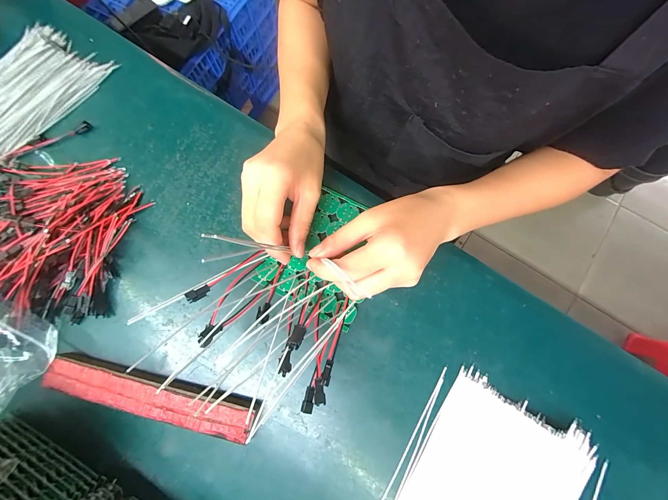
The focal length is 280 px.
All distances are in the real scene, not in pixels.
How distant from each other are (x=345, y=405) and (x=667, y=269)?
1.354 m

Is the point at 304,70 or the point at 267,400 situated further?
the point at 304,70

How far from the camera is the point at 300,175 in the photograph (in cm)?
23.8

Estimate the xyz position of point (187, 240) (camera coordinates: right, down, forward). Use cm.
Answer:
(-15.6, -1.0, 30.3)

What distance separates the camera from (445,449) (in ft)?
0.823

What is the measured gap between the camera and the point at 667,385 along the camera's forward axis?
0.257 metres

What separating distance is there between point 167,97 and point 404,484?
473mm

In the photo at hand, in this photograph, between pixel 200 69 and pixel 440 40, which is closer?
pixel 440 40

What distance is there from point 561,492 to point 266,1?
1.267 m

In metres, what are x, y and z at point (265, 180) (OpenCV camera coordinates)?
(-0.054, -0.055, 0.224)

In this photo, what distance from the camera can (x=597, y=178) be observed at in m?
0.289

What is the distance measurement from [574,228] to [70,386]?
1363 millimetres

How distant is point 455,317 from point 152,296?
0.303m

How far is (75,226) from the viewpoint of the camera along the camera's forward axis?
282 millimetres

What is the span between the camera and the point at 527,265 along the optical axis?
1036 mm

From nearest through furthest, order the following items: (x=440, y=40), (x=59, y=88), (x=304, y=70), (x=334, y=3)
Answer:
(x=440, y=40), (x=334, y=3), (x=304, y=70), (x=59, y=88)

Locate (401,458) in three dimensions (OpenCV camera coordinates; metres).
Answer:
(0.060, 0.185, 0.252)

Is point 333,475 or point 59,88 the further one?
point 59,88

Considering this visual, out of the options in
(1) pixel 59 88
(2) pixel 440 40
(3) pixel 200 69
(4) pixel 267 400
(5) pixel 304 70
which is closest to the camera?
(2) pixel 440 40

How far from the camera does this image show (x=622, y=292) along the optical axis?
0.955 metres

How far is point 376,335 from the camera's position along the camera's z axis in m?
0.275

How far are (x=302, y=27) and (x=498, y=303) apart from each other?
35.4 centimetres

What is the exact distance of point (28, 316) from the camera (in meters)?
0.268
